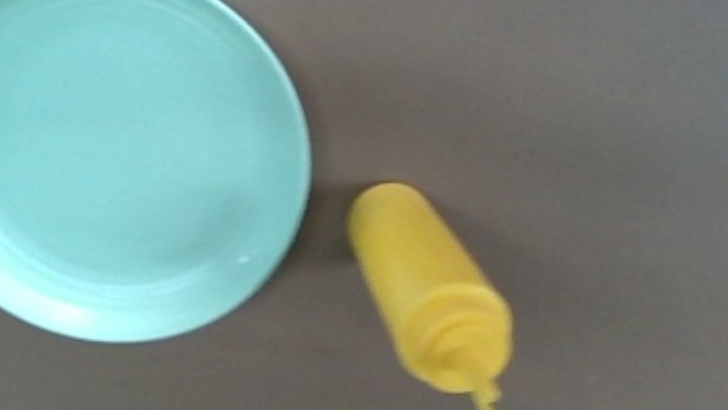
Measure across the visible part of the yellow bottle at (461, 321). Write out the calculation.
Real span ≈ 4.9 cm
Edge pixels: (404, 365), (499, 293)
Span in pixels = √((499 − 404)² + (365 − 293)²) = 119 px
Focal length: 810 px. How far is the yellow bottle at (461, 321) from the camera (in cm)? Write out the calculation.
Depth = focal length × real span / span in pixels = 810 × 4.9 / 119 = 33.4 cm
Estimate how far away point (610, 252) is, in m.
0.483
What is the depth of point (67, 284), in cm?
44.0
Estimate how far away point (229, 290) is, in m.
0.440
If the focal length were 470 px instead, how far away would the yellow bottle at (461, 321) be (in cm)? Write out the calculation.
Depth = focal length × real span / span in pixels = 470 × 4.9 / 119 = 19.4 cm
